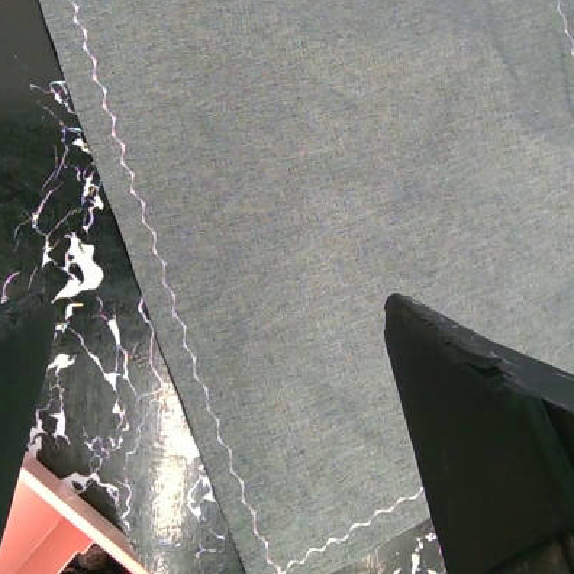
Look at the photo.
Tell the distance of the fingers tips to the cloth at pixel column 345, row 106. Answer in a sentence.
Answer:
The cloth at pixel column 345, row 106 is located 33.9 centimetres from the end effector's fingertips.
